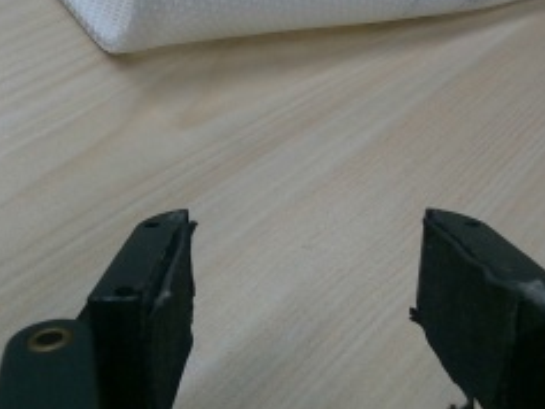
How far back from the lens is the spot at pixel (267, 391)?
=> 13.7 cm.
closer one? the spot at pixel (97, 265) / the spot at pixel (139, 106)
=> The spot at pixel (97, 265).
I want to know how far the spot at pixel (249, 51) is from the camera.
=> 22.7 cm.
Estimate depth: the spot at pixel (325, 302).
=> 15.6 cm.
